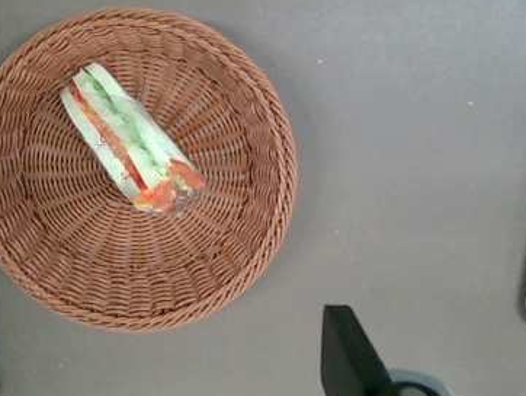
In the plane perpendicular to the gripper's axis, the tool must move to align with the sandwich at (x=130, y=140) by 4 cm to the left and 0 cm up.
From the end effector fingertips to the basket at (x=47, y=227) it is 41 cm.
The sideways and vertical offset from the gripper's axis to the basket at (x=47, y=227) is 14 cm to the left and 10 cm down.
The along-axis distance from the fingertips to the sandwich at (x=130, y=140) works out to 28 cm.
